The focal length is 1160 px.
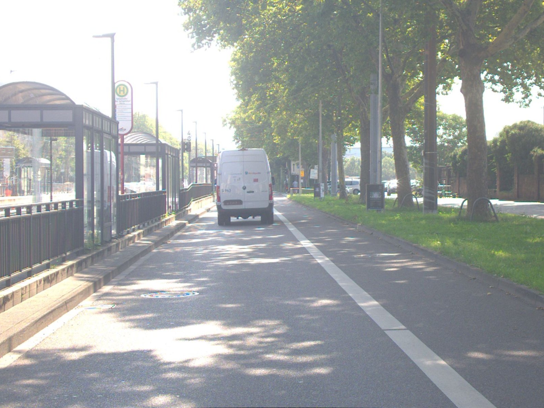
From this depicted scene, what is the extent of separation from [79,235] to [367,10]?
3118cm

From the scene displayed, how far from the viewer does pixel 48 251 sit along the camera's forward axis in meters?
15.9

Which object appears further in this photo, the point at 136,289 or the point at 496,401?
the point at 136,289

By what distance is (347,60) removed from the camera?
6190 centimetres

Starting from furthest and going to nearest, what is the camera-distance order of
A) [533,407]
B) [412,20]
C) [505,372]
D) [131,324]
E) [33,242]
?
[412,20] → [33,242] → [131,324] → [505,372] → [533,407]

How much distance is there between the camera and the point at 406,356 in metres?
9.84

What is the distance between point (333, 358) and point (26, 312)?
14.5ft

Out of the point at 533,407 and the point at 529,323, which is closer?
the point at 533,407

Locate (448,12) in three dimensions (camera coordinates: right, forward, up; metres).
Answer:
(6.01, 39.74, 6.51)

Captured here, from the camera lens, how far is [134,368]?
9.68m

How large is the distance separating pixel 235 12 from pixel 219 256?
404 inches

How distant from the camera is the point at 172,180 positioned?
40.9 meters

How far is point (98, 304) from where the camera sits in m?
15.1

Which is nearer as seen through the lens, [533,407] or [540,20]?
[533,407]

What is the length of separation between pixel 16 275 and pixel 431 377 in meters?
6.44

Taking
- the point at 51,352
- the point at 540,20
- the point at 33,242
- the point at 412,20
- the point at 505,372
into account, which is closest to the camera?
the point at 505,372

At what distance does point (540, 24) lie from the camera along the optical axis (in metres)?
37.5

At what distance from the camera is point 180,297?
51.3 feet

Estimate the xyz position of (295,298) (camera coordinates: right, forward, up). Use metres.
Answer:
(0.31, 14.97, -1.20)

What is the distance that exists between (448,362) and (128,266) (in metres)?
11.0

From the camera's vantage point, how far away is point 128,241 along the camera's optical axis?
24.4 metres

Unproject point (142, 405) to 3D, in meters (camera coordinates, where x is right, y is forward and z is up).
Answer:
(-0.90, 8.10, -1.39)

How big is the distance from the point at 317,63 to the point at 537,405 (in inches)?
1802
